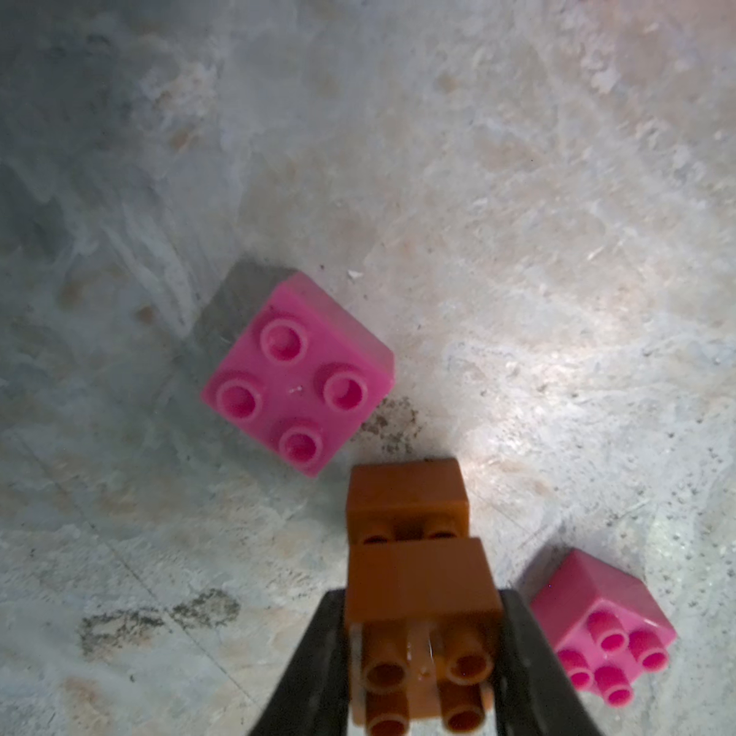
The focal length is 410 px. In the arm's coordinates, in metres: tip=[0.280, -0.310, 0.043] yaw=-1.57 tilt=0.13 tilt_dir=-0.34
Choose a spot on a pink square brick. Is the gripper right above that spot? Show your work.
Pink square brick: pixel (301, 381)
Going straight down, the gripper lands at: (419, 607)
Offset right in the picture ≈ -0.026 m
Offset up in the picture ≈ 0.048 m
Picture right, in the arm's axes = (cos(yaw), sin(yaw)) = (cos(-1.57), sin(-1.57)) = (0.001, -1.000)
Picture up, in the arm's axes = (-sin(yaw), cos(yaw)) = (1.000, 0.001)
Move = offset right * picture right + offset up * picture up = -0.026 * (0.001, -1.000) + 0.048 * (1.000, 0.001) = (0.048, 0.026) m
Goal = tip + move = (0.280, -0.310) + (0.048, 0.026) = (0.328, -0.284) m
Distance to move = sqrt(0.048^2 + 0.026^2) = 0.055 m
Lined up (within 0.02 m)? 0.055 >= 0.02, so no
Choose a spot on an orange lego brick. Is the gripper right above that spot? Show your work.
Orange lego brick: pixel (408, 499)
Going straight down, the gripper lands at: (419, 607)
Offset right in the picture ≈ -0.003 m
Offset up in the picture ≈ 0.017 m
Picture right, in the arm's axes = (cos(yaw), sin(yaw)) = (cos(-1.57), sin(-1.57)) = (0.001, -1.000)
Picture up, in the arm's axes = (-sin(yaw), cos(yaw)) = (1.000, 0.001)
Move = offset right * picture right + offset up * picture up = -0.003 * (0.001, -1.000) + 0.017 * (1.000, 0.001) = (0.017, 0.003) m
Goal = tip + move = (0.280, -0.310) + (0.017, 0.003) = (0.297, -0.307) m
Distance to move = sqrt(0.017^2 + 0.003^2) = 0.017 m
Lined up (within 0.02 m)? 0.017 < 0.02, so yes
